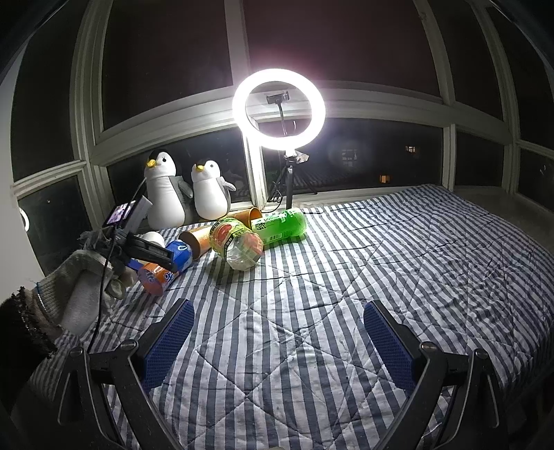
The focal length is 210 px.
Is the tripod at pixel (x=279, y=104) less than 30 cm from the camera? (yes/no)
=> No.
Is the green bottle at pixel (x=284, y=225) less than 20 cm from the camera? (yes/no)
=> No.
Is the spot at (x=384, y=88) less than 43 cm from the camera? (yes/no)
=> No.
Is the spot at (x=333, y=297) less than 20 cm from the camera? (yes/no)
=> No.
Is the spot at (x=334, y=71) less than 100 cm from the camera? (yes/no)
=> Yes.
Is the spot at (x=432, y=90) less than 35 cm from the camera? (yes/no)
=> No.
